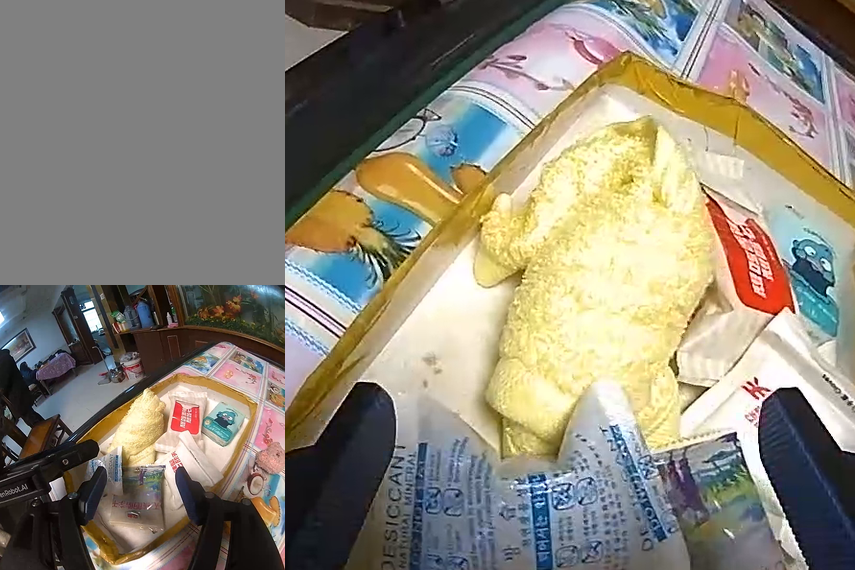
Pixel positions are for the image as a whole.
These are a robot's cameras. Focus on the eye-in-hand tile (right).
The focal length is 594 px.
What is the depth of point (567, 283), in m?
0.181
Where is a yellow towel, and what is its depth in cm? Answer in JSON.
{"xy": [603, 275], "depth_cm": 18.3}
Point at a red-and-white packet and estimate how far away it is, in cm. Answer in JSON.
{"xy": [752, 266], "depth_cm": 23.5}
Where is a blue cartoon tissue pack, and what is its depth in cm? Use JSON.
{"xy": [816, 278], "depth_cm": 28.2}
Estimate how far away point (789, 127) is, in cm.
45.0
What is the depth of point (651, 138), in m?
0.207
